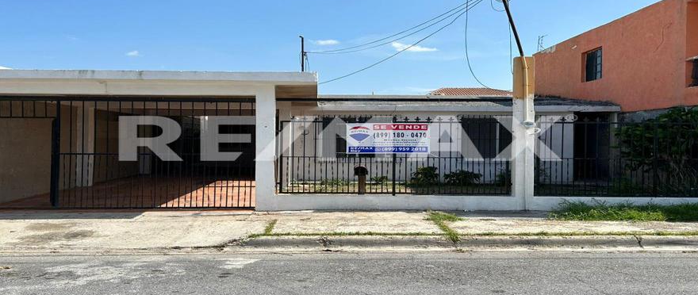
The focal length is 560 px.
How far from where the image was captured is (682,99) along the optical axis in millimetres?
13462

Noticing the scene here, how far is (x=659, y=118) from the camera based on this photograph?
40.2ft

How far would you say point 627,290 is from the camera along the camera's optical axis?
17.7 ft

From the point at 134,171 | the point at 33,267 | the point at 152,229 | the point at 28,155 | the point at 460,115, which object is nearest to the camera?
the point at 33,267

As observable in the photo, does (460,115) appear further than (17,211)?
Yes

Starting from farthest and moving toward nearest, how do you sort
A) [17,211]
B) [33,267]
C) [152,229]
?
1. [17,211]
2. [152,229]
3. [33,267]

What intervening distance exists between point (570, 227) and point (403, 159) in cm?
813

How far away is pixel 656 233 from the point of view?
8038mm

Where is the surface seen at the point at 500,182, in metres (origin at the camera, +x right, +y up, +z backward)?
(4.05, -0.94, -15.05)

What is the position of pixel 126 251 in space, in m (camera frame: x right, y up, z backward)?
(-2.92, -1.37, -7.37)

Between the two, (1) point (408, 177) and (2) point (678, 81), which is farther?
(1) point (408, 177)

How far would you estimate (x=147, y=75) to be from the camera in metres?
9.88

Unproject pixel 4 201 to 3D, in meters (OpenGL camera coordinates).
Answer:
(-7.23, -1.14, -11.77)

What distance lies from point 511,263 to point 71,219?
735 cm

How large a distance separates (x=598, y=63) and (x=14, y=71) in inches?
638

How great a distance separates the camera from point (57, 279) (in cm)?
584

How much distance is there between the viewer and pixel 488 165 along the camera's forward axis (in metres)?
16.4

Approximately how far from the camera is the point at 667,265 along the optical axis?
21.6 ft

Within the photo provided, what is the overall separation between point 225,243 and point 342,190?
4.98 meters

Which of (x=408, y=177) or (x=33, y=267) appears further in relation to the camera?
(x=408, y=177)

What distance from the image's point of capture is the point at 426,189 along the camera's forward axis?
13820mm

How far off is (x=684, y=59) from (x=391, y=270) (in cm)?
1101

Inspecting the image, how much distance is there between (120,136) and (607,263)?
1554cm
